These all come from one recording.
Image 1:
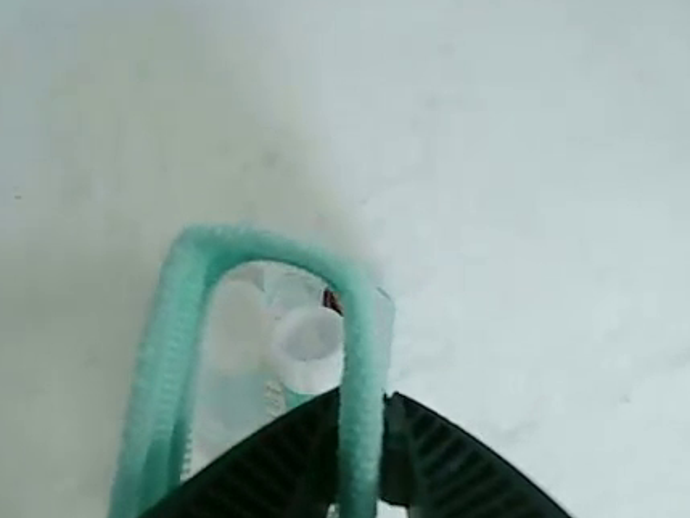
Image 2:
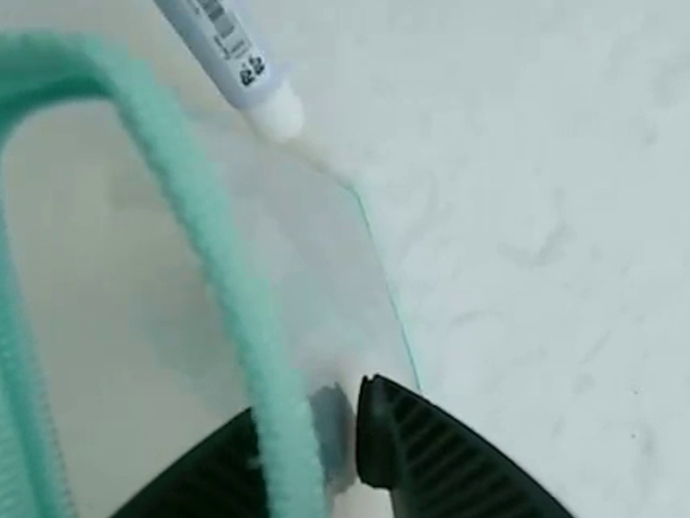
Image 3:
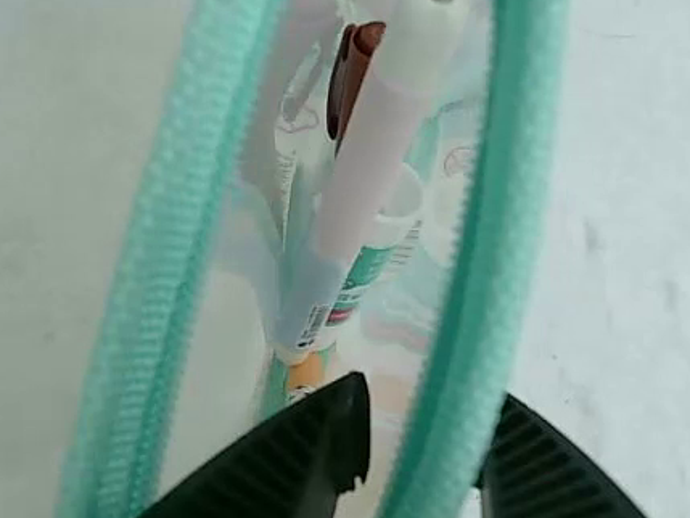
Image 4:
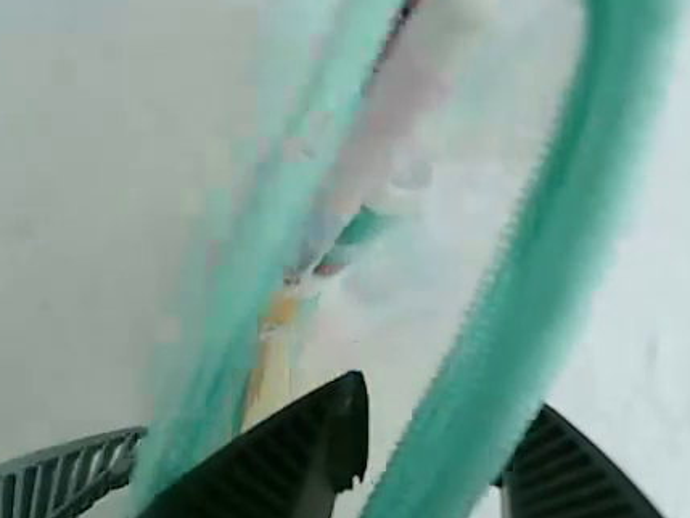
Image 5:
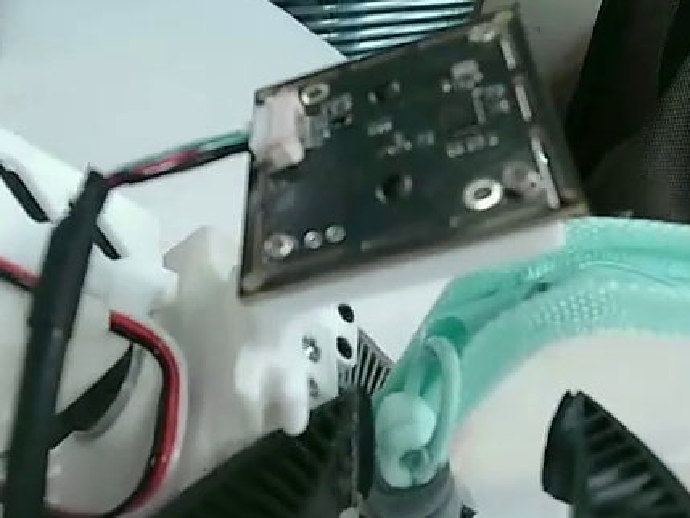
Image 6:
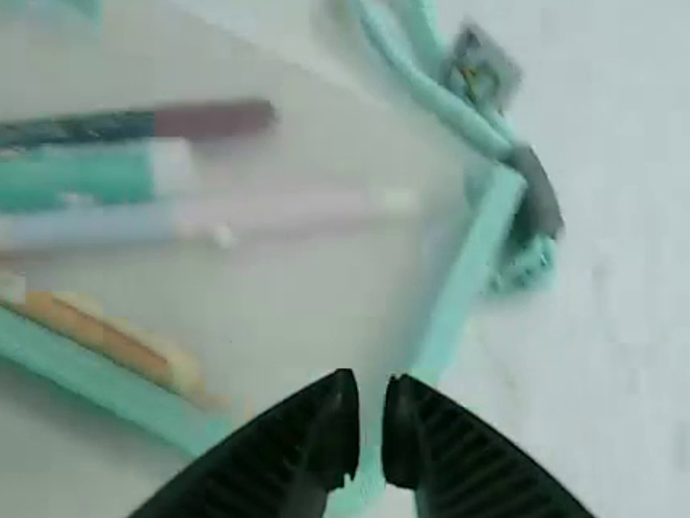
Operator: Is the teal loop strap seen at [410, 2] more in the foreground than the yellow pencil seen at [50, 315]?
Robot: No
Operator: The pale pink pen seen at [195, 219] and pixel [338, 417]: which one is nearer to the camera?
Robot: pixel [338, 417]
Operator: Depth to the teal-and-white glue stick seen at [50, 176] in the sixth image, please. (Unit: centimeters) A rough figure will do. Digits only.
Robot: 24
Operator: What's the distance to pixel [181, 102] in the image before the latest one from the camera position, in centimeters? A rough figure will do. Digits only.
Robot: 50
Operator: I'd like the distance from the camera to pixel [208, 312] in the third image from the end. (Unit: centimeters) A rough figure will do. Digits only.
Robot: 30
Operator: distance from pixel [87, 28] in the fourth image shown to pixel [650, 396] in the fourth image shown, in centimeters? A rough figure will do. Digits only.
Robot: 27
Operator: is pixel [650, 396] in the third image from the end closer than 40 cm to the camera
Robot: Yes
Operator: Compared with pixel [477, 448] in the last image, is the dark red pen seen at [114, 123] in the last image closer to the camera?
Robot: No
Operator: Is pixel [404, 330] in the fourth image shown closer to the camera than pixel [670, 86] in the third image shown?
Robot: No
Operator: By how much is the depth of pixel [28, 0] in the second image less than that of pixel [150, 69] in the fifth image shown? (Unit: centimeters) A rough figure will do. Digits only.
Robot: 22
